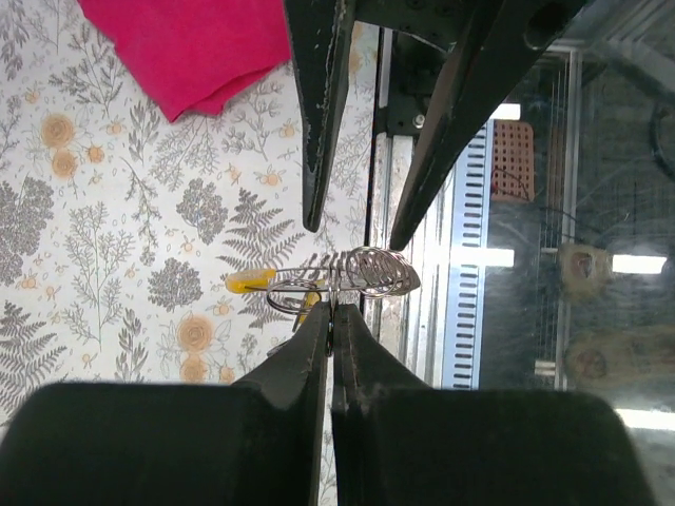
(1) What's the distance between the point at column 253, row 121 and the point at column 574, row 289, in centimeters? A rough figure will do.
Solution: About 40 cm
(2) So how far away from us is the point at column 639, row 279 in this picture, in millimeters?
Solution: About 443 mm
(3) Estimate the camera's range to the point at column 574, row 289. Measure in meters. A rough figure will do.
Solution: About 0.44 m
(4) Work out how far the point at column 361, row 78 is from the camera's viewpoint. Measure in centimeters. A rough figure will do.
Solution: About 47 cm
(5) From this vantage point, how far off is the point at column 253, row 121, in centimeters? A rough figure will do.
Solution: About 47 cm
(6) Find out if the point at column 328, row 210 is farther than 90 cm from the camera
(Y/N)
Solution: N
